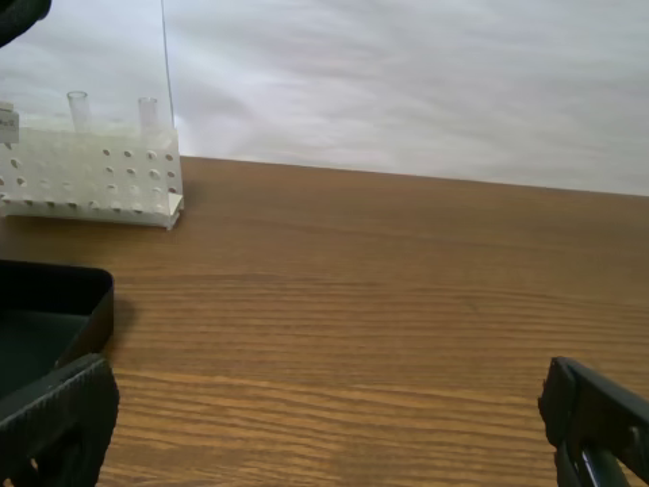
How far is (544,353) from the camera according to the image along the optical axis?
1.140 ft

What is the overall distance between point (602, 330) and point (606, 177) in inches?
13.31

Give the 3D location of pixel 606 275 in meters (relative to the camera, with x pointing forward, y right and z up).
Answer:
(0.452, 0.293, -0.033)

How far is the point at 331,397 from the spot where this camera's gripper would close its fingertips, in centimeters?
21.3

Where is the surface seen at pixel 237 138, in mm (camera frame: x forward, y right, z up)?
(607, -119, 143)

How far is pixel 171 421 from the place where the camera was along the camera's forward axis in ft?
0.89

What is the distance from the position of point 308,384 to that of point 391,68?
41.4 cm

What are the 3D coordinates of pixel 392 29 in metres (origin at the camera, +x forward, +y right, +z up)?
(0.528, 0.082, 0.257)

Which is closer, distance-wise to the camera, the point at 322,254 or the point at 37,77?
the point at 322,254

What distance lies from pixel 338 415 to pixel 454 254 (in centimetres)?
24.0

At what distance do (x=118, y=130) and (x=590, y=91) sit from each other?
1.844 ft

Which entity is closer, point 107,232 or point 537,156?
point 107,232

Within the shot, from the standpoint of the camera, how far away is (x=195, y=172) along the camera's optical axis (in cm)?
57.6

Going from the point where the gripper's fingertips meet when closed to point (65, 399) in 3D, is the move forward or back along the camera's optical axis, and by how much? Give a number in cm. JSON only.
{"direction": "back", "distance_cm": 1.8}

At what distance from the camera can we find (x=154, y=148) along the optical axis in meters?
0.42

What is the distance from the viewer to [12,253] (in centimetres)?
40.3

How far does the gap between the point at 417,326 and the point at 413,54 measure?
1.157 ft

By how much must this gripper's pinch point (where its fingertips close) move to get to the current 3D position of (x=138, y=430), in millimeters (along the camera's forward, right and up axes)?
(166, -113, -83)

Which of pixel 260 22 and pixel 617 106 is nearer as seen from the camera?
pixel 260 22

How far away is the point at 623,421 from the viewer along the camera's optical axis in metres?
0.07

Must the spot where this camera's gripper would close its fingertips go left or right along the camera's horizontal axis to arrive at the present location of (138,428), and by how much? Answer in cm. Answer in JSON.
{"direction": "left", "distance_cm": 11.4}

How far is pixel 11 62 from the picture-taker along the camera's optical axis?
56.1cm

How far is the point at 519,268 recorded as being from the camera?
44.8cm

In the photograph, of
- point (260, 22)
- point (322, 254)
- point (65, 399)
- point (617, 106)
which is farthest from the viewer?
point (617, 106)

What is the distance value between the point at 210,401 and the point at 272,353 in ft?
0.19

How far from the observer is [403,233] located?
0.49 meters

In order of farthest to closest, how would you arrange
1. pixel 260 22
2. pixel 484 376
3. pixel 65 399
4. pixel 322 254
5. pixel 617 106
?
1. pixel 617 106
2. pixel 260 22
3. pixel 322 254
4. pixel 484 376
5. pixel 65 399
